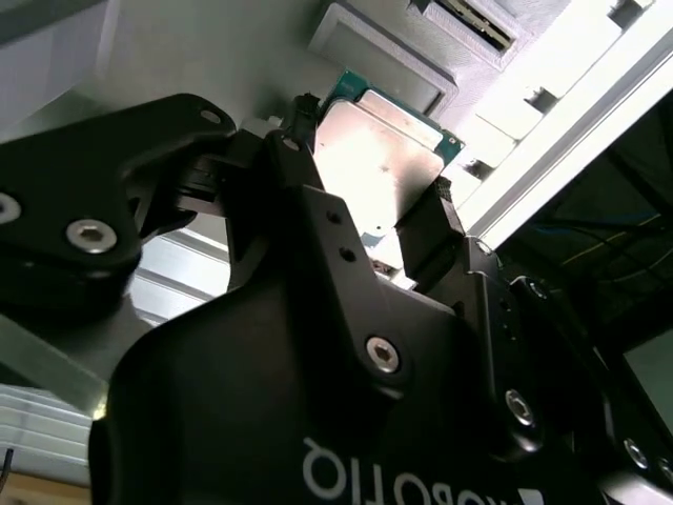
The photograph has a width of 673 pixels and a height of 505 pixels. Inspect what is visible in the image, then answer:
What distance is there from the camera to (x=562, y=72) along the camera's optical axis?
17.0 centimetres

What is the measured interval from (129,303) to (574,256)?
1.411 metres

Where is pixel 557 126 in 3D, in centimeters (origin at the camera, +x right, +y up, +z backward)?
(10.0, 5.6, -18.6)

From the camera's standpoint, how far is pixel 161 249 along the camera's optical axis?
0.232 meters

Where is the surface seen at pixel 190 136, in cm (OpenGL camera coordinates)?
(-3.4, 2.7, -9.8)

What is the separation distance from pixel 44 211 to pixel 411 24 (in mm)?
141

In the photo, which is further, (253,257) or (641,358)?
(641,358)

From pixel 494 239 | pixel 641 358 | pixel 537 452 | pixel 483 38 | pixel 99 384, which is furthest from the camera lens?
pixel 641 358

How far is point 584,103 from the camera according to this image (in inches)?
7.02

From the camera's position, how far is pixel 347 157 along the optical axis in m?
0.143

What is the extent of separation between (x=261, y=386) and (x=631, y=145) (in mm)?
1217

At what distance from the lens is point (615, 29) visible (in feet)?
0.522

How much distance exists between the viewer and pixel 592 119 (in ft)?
0.601

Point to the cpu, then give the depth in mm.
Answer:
[385, 157], 144 mm

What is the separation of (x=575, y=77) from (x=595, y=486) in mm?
156

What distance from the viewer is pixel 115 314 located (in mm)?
68

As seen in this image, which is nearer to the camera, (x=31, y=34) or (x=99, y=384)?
(x=99, y=384)

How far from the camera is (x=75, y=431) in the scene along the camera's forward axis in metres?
0.391
